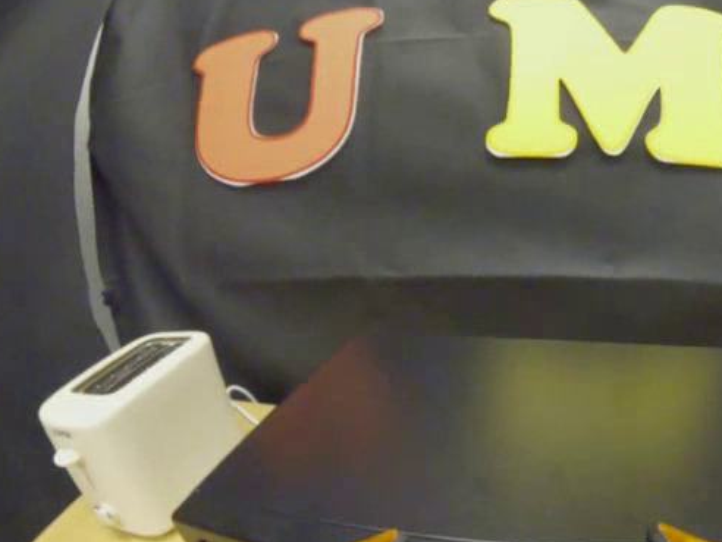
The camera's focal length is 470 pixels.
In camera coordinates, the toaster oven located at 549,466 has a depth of 0.170 m.
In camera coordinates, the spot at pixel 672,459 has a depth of 0.154 m.
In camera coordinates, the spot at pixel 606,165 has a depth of 0.499 m.
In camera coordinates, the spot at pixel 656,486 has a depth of 0.139 m.
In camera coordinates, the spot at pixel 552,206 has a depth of 0.528 m.
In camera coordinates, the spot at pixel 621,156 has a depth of 0.491 m.
